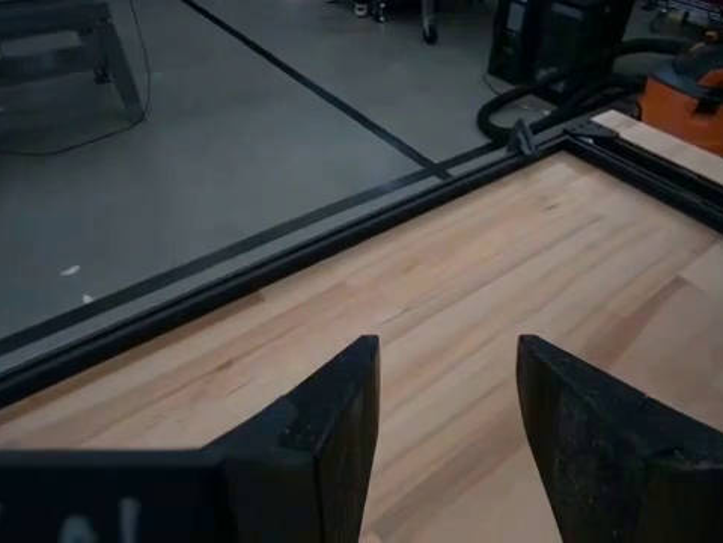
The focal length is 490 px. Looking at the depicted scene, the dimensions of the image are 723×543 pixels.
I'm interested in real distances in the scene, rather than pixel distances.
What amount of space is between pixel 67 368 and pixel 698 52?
2586 mm

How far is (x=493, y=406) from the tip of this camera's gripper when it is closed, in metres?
0.316

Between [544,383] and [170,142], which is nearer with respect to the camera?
[544,383]

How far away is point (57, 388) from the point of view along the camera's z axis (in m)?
0.425

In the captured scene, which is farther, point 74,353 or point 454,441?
point 74,353

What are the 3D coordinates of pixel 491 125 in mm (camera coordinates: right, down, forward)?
(713, -794, 2613)

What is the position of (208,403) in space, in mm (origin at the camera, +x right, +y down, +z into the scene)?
(-123, 108, 410)

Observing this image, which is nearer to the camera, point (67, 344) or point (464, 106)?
point (67, 344)

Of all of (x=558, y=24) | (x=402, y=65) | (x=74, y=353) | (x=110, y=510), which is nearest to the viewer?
(x=110, y=510)

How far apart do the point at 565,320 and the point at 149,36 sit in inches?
152.86

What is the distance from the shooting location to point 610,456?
0.210 feet

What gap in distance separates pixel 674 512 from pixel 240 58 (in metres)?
3.628

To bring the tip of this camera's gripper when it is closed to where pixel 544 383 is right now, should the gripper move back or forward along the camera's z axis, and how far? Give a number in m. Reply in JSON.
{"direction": "back", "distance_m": 0.022}

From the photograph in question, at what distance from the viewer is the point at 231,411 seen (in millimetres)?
404

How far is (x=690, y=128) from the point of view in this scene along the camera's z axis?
199.1 cm

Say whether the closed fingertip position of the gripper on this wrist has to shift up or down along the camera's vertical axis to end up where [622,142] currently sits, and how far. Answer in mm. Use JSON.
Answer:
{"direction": "up", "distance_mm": 212}

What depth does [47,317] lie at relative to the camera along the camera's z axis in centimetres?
162.5

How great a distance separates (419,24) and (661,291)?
394.9cm

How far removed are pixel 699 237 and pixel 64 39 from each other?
10.239 ft

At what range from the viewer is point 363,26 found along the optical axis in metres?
3.823

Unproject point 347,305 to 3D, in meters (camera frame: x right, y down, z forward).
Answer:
(-0.013, 0.033, 0.485)

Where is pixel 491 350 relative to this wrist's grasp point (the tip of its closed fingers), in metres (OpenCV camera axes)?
(0.099, 0.052, 0.330)

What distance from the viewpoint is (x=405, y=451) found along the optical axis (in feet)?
1.219

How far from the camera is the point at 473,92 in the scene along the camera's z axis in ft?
9.767

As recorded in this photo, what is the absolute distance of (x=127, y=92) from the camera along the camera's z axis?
2.606 m

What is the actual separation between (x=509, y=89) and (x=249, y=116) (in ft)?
5.218

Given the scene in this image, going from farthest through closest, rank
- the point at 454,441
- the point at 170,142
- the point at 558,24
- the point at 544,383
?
the point at 558,24 > the point at 170,142 > the point at 454,441 > the point at 544,383
